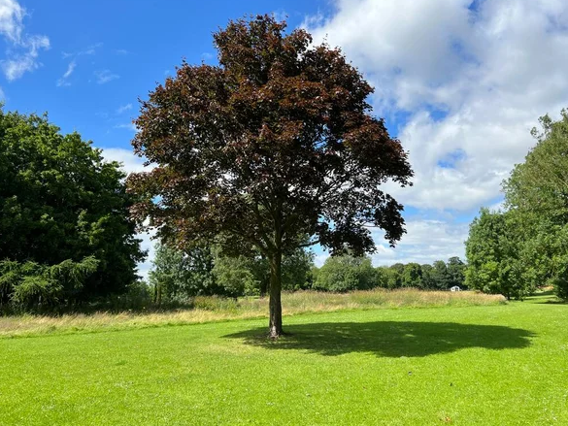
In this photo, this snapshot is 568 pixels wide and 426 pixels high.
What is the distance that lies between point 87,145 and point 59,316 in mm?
13286

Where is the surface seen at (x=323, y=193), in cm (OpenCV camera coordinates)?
(131, -64, 1327)

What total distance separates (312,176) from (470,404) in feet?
21.9

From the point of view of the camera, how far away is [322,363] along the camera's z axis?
9.99 meters

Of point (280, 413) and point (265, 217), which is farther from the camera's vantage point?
point (265, 217)

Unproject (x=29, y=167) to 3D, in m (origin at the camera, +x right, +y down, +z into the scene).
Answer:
(-16.87, -3.03, 26.89)

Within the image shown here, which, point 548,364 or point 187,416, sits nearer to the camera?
point 187,416

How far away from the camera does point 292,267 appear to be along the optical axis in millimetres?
45489

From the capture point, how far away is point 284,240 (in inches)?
600

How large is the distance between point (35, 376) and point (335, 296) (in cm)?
2590

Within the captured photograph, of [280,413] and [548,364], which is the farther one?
[548,364]

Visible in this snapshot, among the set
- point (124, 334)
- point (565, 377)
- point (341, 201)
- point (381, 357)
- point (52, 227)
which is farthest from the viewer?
point (52, 227)

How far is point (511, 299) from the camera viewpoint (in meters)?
44.4

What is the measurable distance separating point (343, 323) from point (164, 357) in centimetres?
1027

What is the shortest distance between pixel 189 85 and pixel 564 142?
107 feet

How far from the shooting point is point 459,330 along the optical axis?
1549 cm

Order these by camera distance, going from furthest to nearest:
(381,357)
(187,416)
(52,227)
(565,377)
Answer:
(52,227) > (381,357) > (565,377) > (187,416)

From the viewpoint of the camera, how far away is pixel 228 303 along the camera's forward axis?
91.8 ft

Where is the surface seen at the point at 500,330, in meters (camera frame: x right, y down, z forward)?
(8.11, 4.40, 15.16)

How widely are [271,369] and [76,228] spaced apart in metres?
22.6

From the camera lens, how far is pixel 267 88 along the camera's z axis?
36.9ft

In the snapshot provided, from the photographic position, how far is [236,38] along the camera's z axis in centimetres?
1327

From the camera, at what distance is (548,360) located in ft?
31.9
